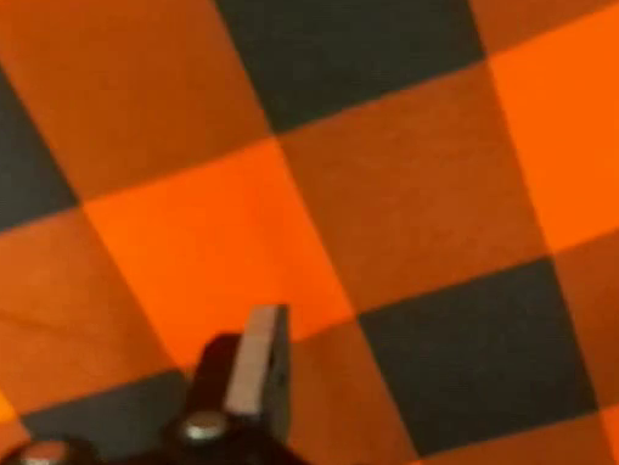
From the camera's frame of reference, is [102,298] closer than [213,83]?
No

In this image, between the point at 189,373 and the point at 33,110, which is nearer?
the point at 33,110

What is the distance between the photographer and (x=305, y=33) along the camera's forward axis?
15.2 cm

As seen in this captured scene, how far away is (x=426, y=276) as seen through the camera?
0.172 metres

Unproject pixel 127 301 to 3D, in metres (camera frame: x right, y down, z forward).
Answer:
(-0.036, 0.014, 0.182)

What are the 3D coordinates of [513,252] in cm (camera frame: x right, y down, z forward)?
(3.9, 0.4, 16.7)

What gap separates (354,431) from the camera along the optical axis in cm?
19.1

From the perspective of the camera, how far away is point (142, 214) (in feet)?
0.564

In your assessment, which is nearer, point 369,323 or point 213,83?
point 213,83

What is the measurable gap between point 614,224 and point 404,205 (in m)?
0.039

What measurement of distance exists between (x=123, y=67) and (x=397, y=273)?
6.3 centimetres

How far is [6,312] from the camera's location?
18.6 centimetres

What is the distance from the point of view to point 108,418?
197mm

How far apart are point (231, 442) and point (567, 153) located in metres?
0.081

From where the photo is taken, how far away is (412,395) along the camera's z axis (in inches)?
7.30

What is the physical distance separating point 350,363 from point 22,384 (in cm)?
7.1

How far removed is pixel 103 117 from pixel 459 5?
66mm

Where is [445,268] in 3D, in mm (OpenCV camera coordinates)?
(26, 7, 170)

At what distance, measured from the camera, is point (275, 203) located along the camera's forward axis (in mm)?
168

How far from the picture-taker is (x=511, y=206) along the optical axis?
0.163 metres

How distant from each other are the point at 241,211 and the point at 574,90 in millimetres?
64
